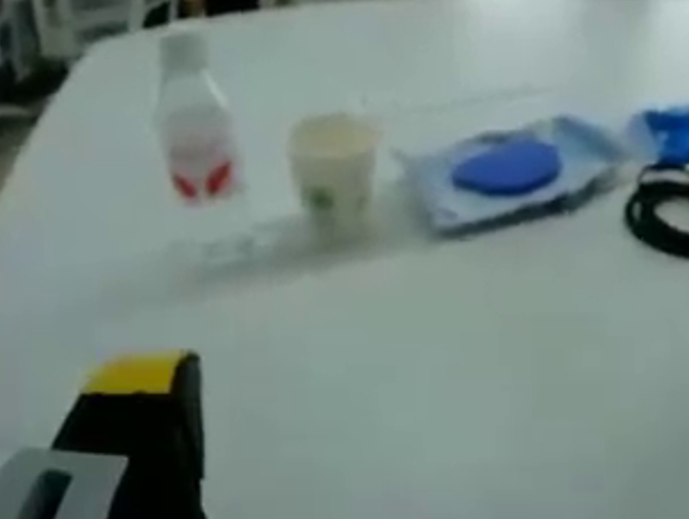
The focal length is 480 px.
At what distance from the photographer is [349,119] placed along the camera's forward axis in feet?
1.205

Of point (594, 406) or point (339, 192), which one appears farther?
point (339, 192)

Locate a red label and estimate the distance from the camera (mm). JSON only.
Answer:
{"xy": [214, 176], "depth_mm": 317}

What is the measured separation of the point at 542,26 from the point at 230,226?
31.42 inches

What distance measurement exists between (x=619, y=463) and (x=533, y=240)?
7.78 inches

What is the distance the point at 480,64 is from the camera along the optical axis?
66.0cm

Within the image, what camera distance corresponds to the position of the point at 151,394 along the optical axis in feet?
0.306

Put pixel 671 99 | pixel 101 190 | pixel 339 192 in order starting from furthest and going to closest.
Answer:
pixel 671 99
pixel 101 190
pixel 339 192

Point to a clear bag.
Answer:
[512, 169]

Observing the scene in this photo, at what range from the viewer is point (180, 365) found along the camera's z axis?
0.344ft

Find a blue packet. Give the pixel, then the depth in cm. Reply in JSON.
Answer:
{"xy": [674, 133], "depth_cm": 43.8}

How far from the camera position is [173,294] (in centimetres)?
34.9

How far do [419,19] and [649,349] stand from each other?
803 millimetres

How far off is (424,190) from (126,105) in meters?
0.464

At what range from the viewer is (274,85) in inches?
24.90

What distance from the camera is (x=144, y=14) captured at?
6.532 feet

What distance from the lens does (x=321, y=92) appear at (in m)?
0.601

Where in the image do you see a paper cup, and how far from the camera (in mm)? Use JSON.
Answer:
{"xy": [335, 169], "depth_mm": 333}

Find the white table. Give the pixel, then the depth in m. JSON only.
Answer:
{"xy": [485, 42], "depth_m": 0.742}

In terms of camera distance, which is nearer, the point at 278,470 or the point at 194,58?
the point at 278,470

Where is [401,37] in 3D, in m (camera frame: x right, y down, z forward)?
(0.088, -0.382, 0.773)

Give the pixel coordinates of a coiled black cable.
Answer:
(683,212)

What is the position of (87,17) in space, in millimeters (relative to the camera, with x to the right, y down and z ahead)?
(-1363, -1053, 1944)
